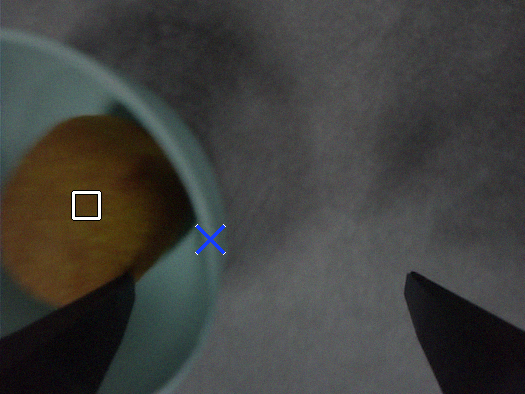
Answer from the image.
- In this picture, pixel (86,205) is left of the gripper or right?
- Left.
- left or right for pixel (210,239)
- Left.
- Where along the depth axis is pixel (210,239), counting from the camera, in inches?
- 3.7 inches.
